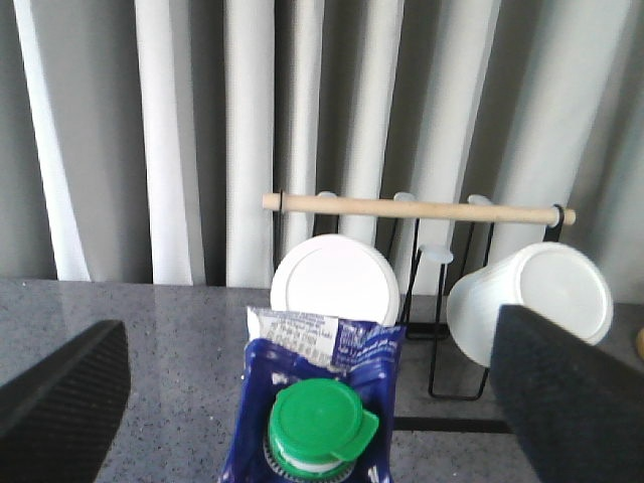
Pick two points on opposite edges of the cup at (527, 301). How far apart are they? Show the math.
Real size ≈ 11.7 cm
Opposite edges: (447, 319), (606, 284)
Size in pixels = √((606 − 447)² + (319 − 284)²) = 163 px
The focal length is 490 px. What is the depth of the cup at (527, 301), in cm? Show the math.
Depth = focal length × real size / size in pixels = 490 × 11.7 / 163 = 35.2 cm
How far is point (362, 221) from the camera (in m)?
0.526
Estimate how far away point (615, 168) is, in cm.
55.9
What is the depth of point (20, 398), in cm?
6.8
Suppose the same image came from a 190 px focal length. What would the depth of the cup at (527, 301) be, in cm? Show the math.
Depth = focal length × real size / size in pixels = 190 × 11.7 / 163 = 13.6 cm
